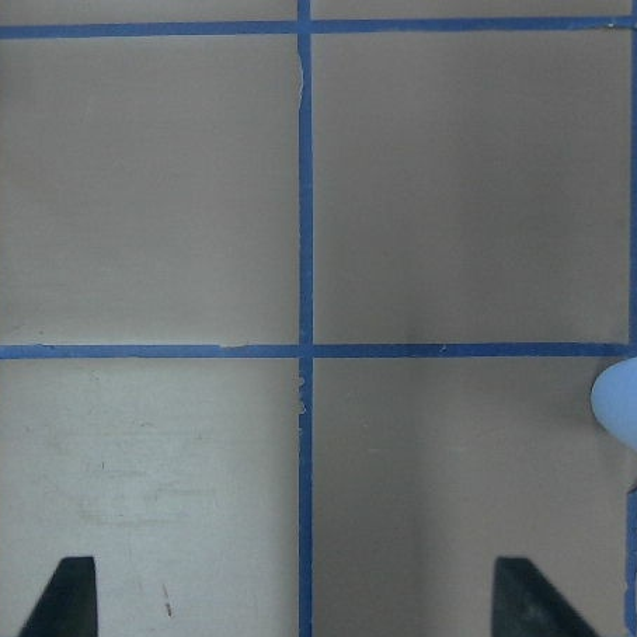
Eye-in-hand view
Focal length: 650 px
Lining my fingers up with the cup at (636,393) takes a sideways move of 23.4 centimetres right.
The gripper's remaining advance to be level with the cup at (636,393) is 25.0 centimetres.
